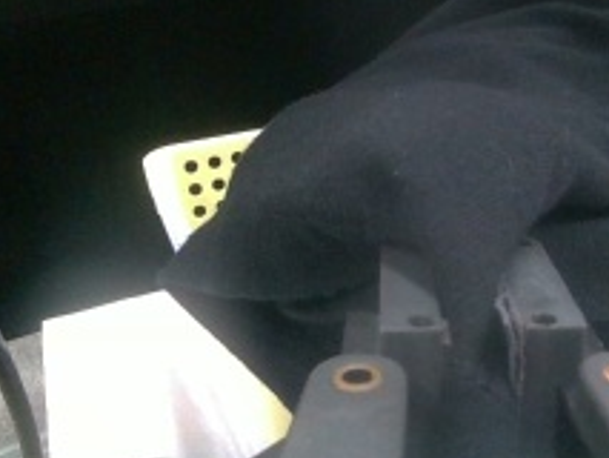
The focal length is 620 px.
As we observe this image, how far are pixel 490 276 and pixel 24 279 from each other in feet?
4.181

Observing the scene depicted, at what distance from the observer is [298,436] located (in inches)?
2.51

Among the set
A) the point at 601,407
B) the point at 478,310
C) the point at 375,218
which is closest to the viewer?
the point at 601,407

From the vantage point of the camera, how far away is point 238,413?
319mm

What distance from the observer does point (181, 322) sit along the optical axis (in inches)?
15.42

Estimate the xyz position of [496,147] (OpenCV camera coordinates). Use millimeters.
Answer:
(37, -16, 116)

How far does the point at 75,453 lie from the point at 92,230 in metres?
0.965

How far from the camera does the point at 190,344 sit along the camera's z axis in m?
0.372

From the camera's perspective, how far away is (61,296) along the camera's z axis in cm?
128.5

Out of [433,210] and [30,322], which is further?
[30,322]

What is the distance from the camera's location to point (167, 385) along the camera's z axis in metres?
0.345

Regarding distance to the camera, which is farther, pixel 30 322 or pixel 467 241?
pixel 30 322

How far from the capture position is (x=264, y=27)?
1120 millimetres

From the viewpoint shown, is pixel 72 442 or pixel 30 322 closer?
pixel 72 442

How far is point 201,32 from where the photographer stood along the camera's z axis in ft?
3.593

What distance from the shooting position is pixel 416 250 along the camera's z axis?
0.343 feet

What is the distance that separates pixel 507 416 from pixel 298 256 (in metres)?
0.059

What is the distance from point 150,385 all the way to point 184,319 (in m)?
0.055

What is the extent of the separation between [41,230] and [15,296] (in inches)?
6.05

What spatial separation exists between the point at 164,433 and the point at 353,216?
236mm

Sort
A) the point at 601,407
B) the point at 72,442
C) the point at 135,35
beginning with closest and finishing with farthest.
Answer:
the point at 601,407
the point at 72,442
the point at 135,35

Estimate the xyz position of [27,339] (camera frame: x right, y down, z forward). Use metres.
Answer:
(-0.554, 0.226, 1.351)

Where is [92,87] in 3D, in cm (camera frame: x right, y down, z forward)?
(-34.2, -23.3, 109.4)
